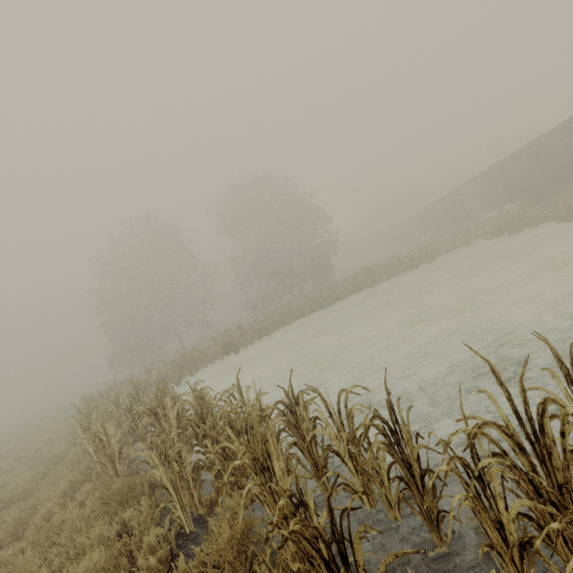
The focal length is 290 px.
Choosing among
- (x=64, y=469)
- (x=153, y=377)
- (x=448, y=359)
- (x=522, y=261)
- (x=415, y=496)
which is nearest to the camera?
(x=415, y=496)

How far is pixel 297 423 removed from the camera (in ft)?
13.7

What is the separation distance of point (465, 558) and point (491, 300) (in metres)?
9.56

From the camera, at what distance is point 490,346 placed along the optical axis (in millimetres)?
6820

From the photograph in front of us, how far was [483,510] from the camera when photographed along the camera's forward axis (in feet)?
6.44

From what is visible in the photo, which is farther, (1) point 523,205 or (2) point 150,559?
(1) point 523,205

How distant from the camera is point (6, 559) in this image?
5309 millimetres

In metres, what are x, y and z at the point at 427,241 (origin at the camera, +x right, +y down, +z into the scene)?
(12.20, -3.91, 24.78)

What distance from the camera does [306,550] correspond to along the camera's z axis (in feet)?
8.67

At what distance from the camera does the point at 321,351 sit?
1295 cm

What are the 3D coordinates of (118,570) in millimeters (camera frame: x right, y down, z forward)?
(-2232, 3779, 3809)

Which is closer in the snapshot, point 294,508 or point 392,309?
point 294,508

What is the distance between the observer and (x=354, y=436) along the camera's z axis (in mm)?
2701

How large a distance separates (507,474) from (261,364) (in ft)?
46.0

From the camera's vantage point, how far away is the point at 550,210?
683 inches

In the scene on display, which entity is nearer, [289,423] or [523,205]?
[289,423]

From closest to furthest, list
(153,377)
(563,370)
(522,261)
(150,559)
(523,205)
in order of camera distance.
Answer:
(563,370)
(150,559)
(522,261)
(153,377)
(523,205)

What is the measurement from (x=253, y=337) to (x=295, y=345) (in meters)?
5.77

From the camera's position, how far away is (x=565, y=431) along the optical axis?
5.79ft

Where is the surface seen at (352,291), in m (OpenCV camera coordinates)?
(5.91, 0.44, 25.75)
